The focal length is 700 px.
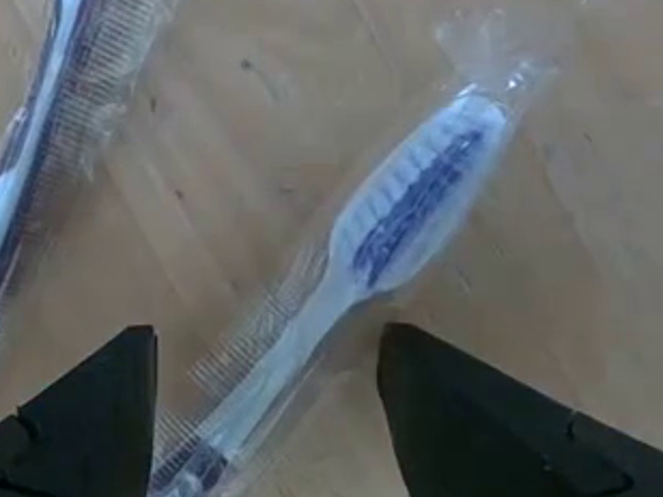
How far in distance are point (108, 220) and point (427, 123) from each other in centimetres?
5.0

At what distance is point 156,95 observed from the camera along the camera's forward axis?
0.103 metres

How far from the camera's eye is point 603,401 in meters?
0.111

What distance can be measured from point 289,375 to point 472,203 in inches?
1.48

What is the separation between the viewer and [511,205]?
0.107m

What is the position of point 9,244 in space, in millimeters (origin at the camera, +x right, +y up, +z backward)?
(-52, 1, -105)

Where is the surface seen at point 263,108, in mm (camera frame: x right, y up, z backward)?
(-10, 21, -104)

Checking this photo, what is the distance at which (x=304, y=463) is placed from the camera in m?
0.111

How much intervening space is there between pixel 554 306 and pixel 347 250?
3.1 centimetres

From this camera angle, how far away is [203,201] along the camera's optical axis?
0.347 feet

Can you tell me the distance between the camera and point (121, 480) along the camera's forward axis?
77 millimetres

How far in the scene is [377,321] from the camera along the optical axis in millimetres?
108

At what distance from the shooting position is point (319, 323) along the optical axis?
10.8 cm

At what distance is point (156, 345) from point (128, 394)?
0.019 metres

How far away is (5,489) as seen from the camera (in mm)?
56

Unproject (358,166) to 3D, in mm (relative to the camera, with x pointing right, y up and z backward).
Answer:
(4, 12, -106)

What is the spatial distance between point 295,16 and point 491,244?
1.73 inches

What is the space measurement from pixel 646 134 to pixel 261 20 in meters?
0.057
